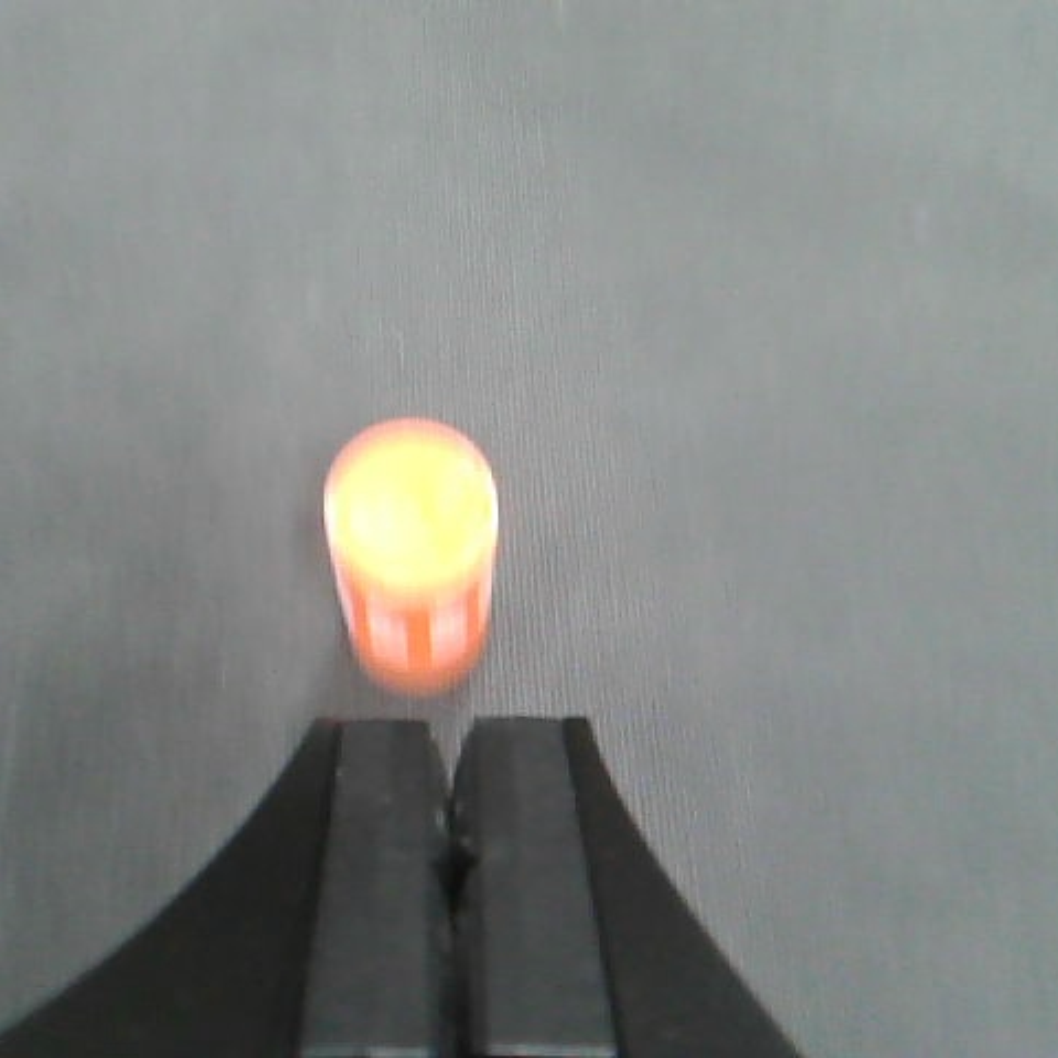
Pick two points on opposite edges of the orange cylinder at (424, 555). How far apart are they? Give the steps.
Real size ≈ 4.1 cm
Edges: (331, 555), (494, 555)
Apparent size = 494 − 331 = 163 px
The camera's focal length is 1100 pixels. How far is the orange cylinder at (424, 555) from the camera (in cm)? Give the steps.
Distance = focal length × real size / apparent size = 1100 × 4.1 / 163 = 27.7 cm
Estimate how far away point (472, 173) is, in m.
0.429
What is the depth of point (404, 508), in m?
0.280
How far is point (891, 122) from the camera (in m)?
0.438
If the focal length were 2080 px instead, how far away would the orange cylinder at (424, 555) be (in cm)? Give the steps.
Distance = focal length × real size / apparent size = 2080 × 4.1 / 163 = 52.3 cm
